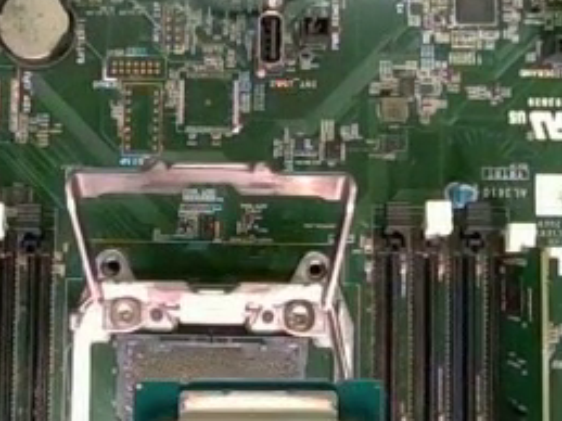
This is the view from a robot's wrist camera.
**What depth does the camera see the point at (554, 155) at?**
24.3cm

**How much distance separates the camera from the point at (137, 100)?**
23.5cm

**please estimate depth for the point at (343, 172)**
23.9cm

**What's the distance from my viewpoint to the point at (192, 307)?**
22.9cm

**From where this photo was taken, how far away is the point at (64, 194)?**
23.3cm

**How far does the point at (46, 72) lie from the point of view of this shot?**
23.4cm

**Find the depth of the point at (532, 257).**
21.6cm

